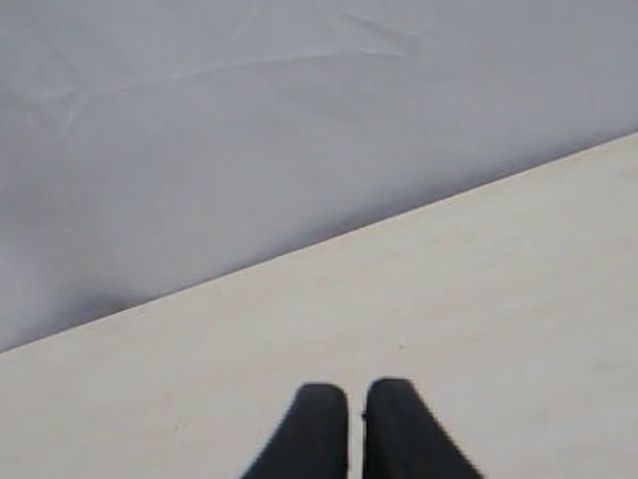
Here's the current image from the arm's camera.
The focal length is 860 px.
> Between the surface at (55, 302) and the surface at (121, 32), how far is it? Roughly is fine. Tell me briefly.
approx 25 cm
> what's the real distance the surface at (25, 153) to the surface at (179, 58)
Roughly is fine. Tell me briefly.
roughly 15 cm
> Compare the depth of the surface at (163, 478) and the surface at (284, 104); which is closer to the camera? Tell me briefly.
The surface at (163, 478) is closer to the camera.
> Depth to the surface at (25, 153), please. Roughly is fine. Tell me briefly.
About 69 cm.
